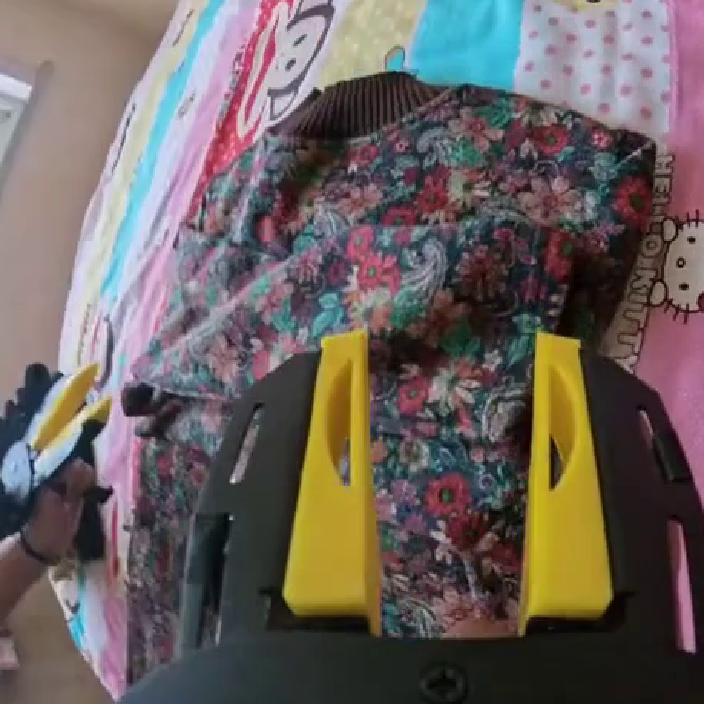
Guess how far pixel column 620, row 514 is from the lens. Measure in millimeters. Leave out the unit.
62
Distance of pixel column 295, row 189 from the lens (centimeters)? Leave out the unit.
30.2
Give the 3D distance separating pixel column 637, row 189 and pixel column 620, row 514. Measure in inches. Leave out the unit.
6.2
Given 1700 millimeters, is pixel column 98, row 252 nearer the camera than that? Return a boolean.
True
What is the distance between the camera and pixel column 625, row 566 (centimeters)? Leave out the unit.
5.5
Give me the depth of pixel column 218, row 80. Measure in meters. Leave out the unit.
0.506
